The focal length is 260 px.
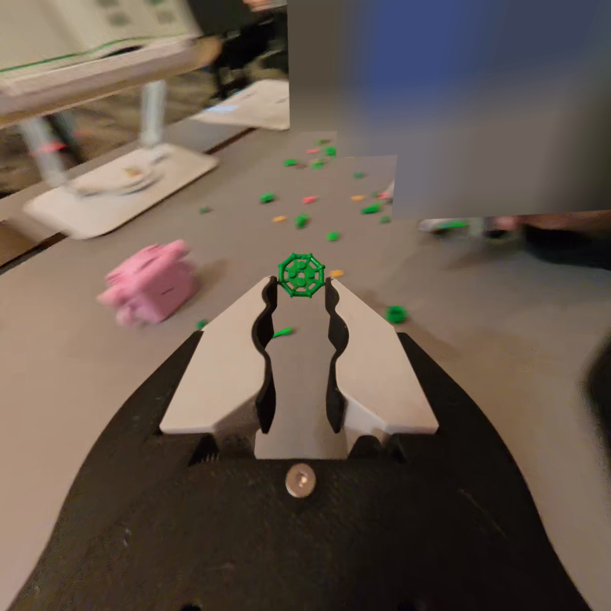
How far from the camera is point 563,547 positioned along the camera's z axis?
0.454 ft

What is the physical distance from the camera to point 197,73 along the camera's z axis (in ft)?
11.460

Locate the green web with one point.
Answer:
(300, 275)

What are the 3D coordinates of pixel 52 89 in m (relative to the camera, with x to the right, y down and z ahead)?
(-0.216, -0.184, 0.218)

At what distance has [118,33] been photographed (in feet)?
0.815

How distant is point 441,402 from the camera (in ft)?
0.228

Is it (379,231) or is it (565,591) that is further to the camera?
(379,231)

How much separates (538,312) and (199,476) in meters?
0.290

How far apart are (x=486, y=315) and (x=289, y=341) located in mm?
176

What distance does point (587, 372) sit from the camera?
195mm

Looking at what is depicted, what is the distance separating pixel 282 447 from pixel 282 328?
0.305 feet

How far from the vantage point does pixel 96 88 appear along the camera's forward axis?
0.247 m

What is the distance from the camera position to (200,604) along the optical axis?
37 millimetres

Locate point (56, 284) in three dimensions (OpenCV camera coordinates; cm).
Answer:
(-26.1, -2.2, 26.9)

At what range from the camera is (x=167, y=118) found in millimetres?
2497

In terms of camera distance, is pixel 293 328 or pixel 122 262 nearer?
pixel 293 328

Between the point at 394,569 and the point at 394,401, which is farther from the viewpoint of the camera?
the point at 394,401

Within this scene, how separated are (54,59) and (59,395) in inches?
11.37
